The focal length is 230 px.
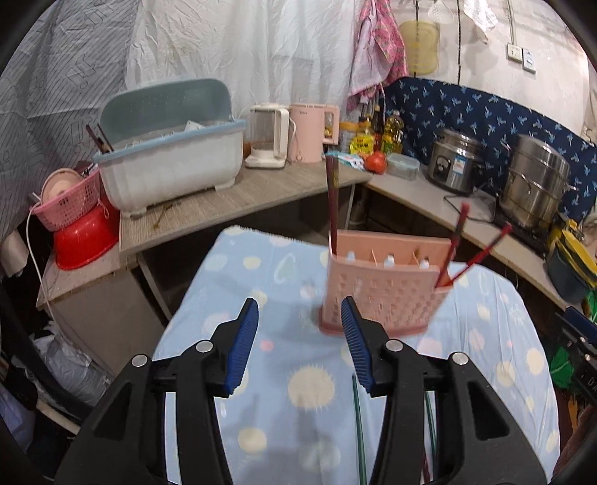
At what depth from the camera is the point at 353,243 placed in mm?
304

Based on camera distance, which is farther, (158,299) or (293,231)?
(293,231)

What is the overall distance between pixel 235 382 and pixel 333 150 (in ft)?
3.524

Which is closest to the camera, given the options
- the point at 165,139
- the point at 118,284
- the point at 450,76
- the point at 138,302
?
the point at 165,139

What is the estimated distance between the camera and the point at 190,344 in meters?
0.287

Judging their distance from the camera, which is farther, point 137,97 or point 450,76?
point 450,76

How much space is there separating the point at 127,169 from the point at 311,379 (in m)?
0.539

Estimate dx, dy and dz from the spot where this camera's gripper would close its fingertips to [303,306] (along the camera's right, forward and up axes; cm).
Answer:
(0.8, 24.2, -7.3)

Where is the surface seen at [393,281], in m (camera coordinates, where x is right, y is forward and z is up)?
(0.114, 0.256, -0.047)

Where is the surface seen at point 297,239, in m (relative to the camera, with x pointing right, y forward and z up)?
(-0.008, 1.038, 0.012)

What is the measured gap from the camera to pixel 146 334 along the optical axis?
547 millimetres

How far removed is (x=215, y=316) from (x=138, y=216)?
35.4 centimetres

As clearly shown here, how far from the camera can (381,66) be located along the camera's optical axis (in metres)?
0.945

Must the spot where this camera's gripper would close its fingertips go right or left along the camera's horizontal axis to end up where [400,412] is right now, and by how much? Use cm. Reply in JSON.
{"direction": "right", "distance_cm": 2.8}

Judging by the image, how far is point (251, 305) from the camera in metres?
0.110

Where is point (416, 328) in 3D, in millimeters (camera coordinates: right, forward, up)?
(189, 316, -139)

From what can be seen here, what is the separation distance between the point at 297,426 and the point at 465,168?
101.6 centimetres

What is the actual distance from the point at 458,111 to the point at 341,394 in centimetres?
130.5

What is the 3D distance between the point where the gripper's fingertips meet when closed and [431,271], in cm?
19.3

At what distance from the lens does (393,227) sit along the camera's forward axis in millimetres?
909

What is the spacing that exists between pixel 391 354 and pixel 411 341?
1.008 feet

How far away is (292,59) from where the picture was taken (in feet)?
2.503

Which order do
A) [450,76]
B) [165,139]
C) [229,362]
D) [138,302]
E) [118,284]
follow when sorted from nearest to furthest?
[229,362]
[165,139]
[118,284]
[138,302]
[450,76]

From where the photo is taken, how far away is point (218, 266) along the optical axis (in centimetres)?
42.1

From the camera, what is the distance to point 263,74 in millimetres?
701

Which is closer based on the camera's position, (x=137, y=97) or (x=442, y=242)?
(x=442, y=242)

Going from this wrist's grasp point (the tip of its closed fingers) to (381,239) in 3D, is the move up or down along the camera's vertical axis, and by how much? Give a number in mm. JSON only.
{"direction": "up", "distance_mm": 38}
